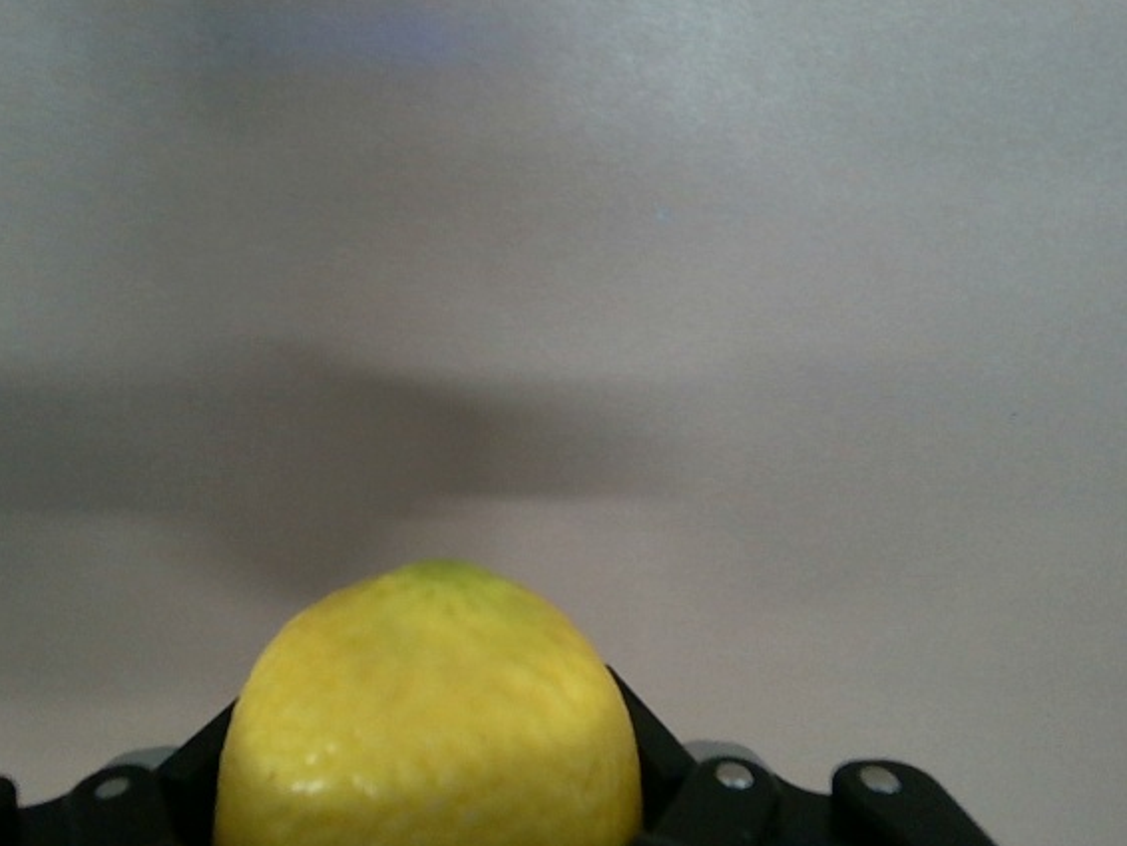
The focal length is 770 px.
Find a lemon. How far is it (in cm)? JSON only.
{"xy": [431, 725], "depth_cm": 9.9}
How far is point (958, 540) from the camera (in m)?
0.24
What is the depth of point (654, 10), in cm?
17.6
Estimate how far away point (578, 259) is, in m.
0.20
